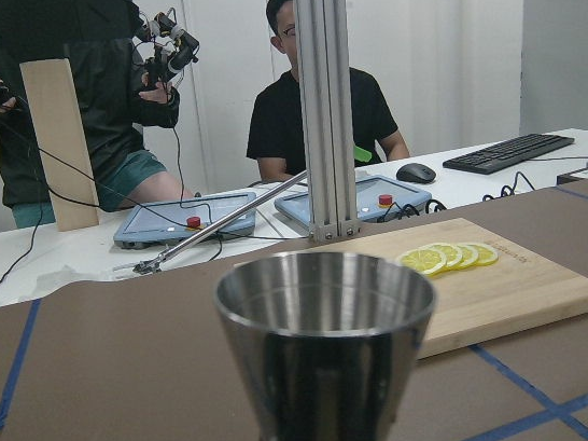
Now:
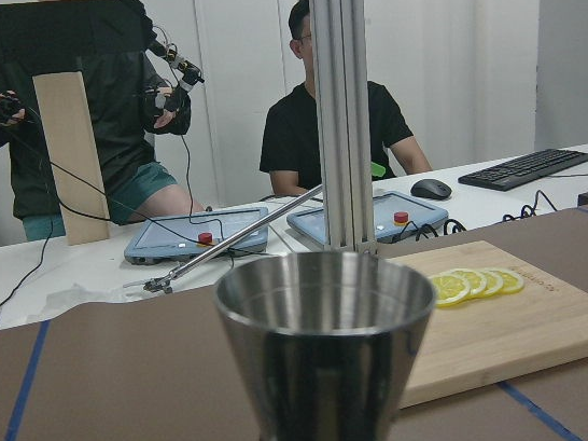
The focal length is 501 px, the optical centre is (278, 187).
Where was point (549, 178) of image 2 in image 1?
[531, 161]
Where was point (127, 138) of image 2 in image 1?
[116, 126]
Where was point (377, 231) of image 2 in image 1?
[361, 213]
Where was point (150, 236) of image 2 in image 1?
[139, 221]
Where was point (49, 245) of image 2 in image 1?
[38, 231]
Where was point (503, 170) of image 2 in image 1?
[486, 154]
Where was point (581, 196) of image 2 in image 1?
[559, 177]
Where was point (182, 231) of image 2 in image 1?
[171, 215]
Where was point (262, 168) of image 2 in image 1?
[249, 155]
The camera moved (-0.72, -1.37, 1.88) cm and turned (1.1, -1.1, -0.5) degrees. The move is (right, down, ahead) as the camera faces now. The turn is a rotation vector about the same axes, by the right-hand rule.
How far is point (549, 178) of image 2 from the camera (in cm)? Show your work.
Same point in image 1: (531, 161)
Lens distortion: small
With the camera's turn undone = (531, 161) rotated by (-1.1, 1.1, 0.5) degrees = (543, 173)
Disparity in x = 543 - 549 = -6 px, too small to triangulate
Depth ≈ 134.5 cm
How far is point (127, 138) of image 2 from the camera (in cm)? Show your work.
Same point in image 1: (116, 126)
Lens distortion: small
With the camera's turn undone = (116, 126) rotated by (-1.1, 1.1, 0.5) degrees = (127, 135)
Disparity in y = 135 - 138 = -3 px, too small to triangulate
Depth ≈ 155.7 cm
